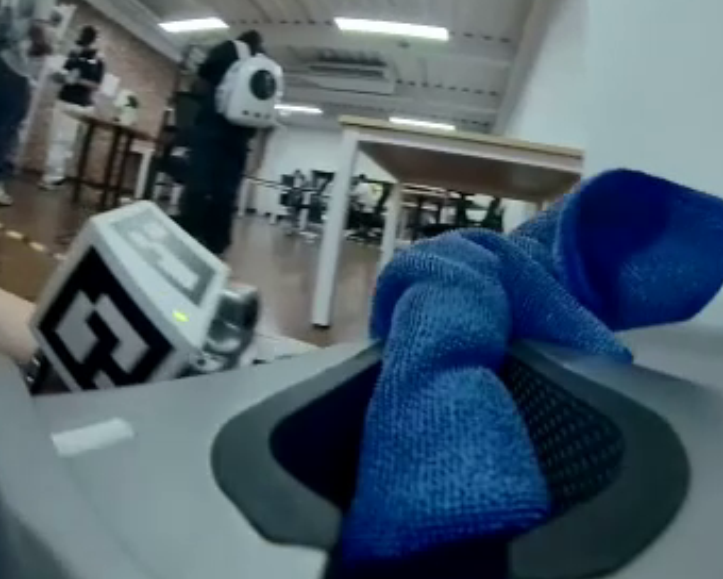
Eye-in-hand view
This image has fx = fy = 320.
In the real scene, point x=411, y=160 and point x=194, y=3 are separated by 14.2 ft, point to point.
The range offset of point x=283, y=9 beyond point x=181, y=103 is 3.5 ft.
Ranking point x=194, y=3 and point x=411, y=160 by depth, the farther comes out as point x=194, y=3.
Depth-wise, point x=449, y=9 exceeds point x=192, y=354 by 7.8 ft.
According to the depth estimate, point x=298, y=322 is 4.2 ft from the camera.
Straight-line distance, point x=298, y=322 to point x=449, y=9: 11.5 ft.
